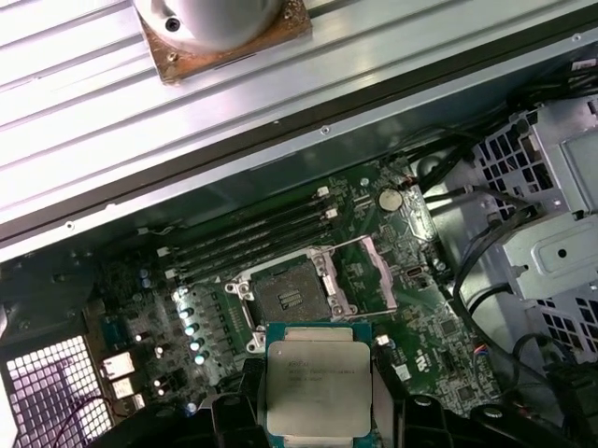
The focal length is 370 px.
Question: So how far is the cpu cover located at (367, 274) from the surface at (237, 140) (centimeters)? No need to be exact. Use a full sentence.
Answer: Measured point to point, the cpu cover located at (367, 274) and the surface at (237, 140) are 19 centimeters apart.

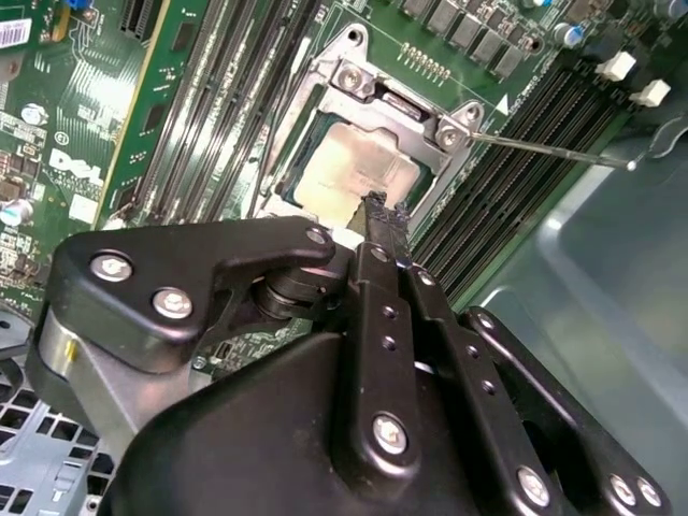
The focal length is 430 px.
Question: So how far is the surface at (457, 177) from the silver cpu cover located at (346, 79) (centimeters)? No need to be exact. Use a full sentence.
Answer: Measured point to point, the surface at (457, 177) and the silver cpu cover located at (346, 79) are 6 centimeters apart.

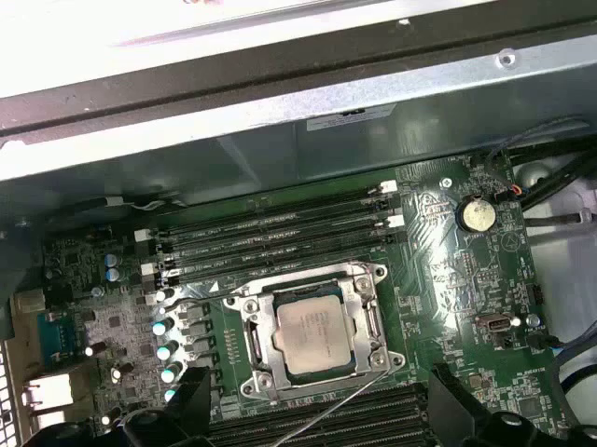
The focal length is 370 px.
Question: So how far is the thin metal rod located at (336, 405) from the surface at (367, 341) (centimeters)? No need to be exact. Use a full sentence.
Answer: Measured point to point, the thin metal rod located at (336, 405) and the surface at (367, 341) are 4 centimeters apart.

